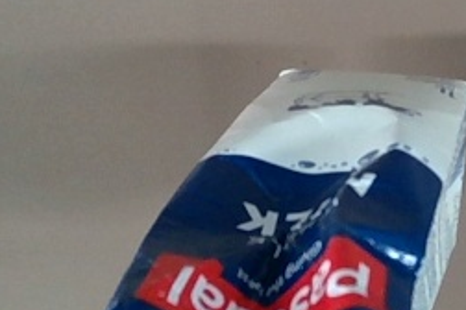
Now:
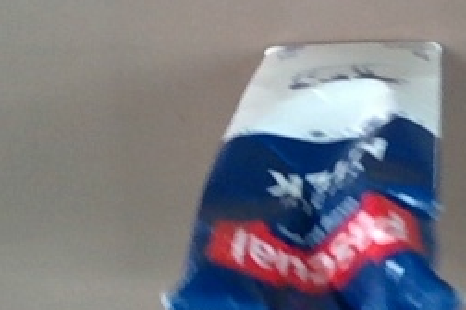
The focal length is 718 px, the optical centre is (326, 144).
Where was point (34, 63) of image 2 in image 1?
[135, 27]
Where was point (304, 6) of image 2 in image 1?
out of view
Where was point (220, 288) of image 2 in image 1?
moved
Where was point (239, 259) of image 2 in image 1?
moved
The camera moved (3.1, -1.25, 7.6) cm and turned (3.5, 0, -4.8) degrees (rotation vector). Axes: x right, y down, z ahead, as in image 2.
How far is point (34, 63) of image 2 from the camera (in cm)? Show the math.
In image 1: (135, 27)
Lens distortion: small
With the camera's turn undone = (135, 27) rotated by (-3.5, 0, 4.8) degrees = (145, 56)
Parallax in x = 145 − 34 = 111 px
Pixels from centre = 145 − 326 = -181 px
Depth = (focal length × move right − pixels from centre × move ahead) / parallax = (718 × 3.1 − (-181) × 7.6) / 111 = (2225.8 − (-1375.6)) / 111 = 3601.4 / 111 = 32.4 cm
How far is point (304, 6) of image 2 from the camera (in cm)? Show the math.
In image 1: out of view, so can't triangulate
Estimated depth ≈ 29.9 cm
